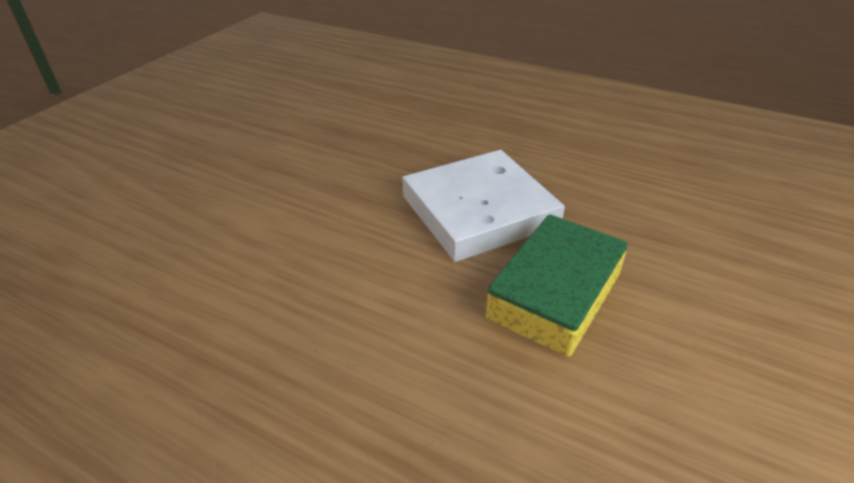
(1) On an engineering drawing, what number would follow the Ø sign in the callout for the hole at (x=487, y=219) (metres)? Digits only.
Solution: 0.011
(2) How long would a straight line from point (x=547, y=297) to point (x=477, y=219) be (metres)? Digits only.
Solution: 0.102
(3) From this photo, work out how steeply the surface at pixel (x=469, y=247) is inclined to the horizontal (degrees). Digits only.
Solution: 90
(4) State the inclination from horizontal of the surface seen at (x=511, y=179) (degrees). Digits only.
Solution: 0
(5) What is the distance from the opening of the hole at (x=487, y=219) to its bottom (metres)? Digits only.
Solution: 0.004
